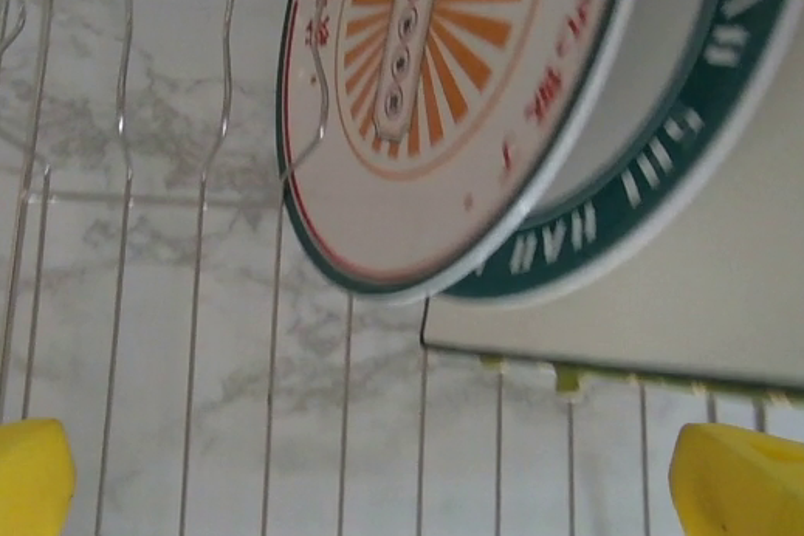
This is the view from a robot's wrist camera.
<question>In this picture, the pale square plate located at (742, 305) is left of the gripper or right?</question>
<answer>Right</answer>
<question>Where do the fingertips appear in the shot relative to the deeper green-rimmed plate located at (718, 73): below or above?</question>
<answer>Below</answer>
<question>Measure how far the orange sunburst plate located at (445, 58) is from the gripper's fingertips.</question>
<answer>11.9 centimetres</answer>
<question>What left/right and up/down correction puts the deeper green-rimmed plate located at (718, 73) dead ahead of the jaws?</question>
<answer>Right by 7.4 centimetres, then up by 4.6 centimetres</answer>
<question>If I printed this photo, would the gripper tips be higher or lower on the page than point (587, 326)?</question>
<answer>Lower</answer>
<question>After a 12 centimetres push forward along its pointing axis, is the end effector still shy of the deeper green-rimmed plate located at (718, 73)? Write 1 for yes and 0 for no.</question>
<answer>0</answer>
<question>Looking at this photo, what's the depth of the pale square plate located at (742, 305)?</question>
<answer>14.1 centimetres</answer>
